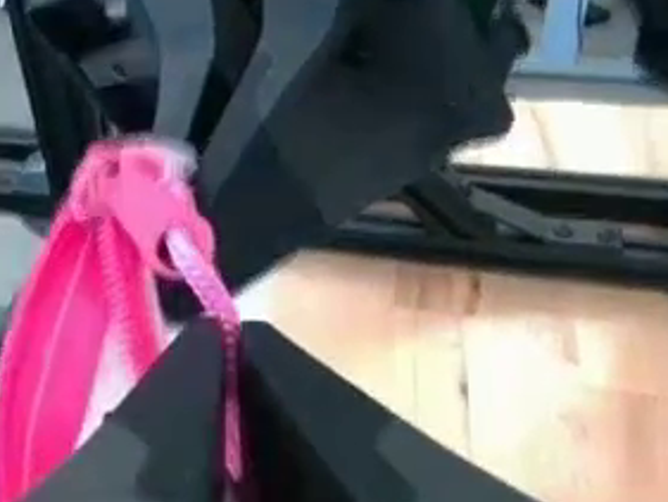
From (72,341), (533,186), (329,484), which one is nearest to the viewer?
(329,484)

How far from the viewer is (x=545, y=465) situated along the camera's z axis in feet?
1.163

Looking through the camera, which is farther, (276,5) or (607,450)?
(607,450)

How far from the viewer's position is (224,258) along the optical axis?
0.143 meters

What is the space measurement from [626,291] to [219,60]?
0.330 metres

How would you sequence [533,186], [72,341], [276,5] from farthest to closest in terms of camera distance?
[533,186], [276,5], [72,341]

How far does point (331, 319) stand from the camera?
0.415 metres

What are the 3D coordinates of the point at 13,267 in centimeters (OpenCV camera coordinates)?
(-65.2, 3.6, 149.4)

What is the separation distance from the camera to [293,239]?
0.153 m

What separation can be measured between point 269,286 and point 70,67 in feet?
0.740

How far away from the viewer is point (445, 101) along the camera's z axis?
16.5 centimetres

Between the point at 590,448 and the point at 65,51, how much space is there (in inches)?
10.77

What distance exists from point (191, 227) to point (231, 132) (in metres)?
0.025

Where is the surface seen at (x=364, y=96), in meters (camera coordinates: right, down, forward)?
(0.005, -0.031, 0.159)

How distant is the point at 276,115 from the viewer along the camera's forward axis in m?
0.144

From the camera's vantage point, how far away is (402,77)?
16.1 cm

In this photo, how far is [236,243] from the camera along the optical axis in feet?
0.474

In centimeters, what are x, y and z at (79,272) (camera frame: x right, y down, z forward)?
(-4.1, 0.4, 12.2)

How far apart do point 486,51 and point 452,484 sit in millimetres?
111

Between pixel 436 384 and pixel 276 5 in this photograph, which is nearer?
pixel 276 5

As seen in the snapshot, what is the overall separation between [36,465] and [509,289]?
34.9 centimetres

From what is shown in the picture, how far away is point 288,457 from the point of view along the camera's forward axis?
7.8 centimetres

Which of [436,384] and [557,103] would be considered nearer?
[436,384]
